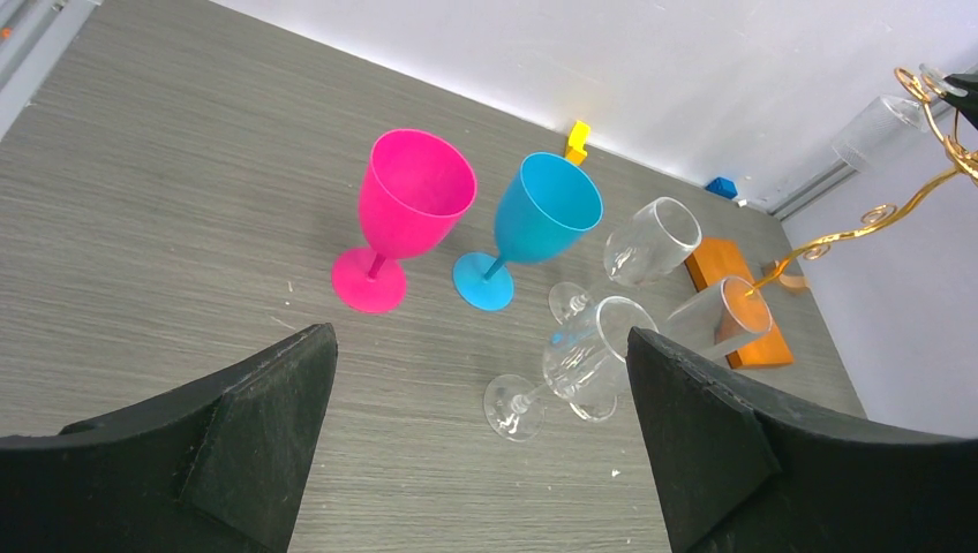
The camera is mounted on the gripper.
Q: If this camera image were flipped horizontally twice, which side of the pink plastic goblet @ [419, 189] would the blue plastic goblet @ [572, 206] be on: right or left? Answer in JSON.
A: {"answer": "right"}
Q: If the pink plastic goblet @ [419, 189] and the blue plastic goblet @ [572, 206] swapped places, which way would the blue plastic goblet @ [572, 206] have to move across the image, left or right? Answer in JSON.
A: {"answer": "left"}
